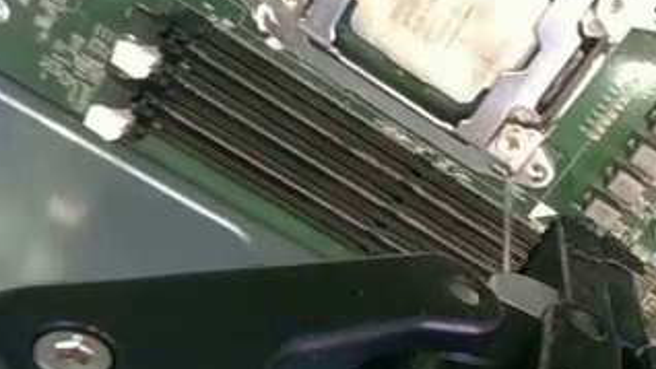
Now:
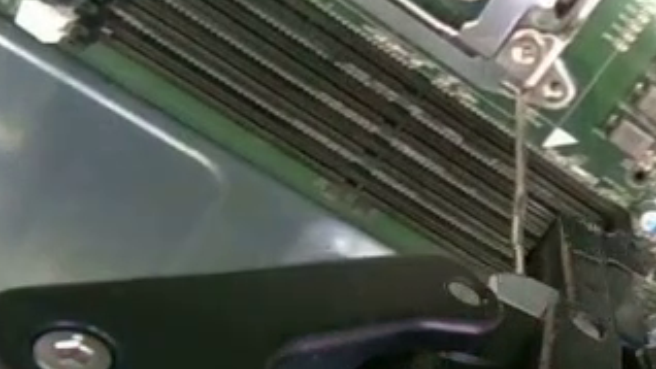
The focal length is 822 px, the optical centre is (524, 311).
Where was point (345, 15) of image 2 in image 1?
[359, 111]
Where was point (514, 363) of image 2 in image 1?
on the gripper
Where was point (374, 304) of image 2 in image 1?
on the gripper
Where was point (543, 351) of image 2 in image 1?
on the gripper
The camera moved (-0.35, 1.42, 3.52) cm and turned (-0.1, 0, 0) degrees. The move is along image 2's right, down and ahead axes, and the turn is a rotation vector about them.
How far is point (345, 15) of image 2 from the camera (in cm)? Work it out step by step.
In image 1: (359, 111)
Lens distortion: small
Corrected for the turn = (359, 111) rotated by (0.1, 0, 0) degrees = (359, 109)
Parallax in y = 109 - 15 = 94 px
Pixels from centre = 109 - 311 = -202 px
Depth = (focal length * move down - pixels from centre * move ahead) / parallax = (822 * 1.42 - (-202) * 3.52) / 94 = (1167.24 - (-711.04)) / 94 = 1878.28 / 94 = 20.0 cm
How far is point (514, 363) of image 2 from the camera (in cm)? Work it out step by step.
In image 1: it moves with the camera, so can't triangulate
Depth: about 11.4 cm
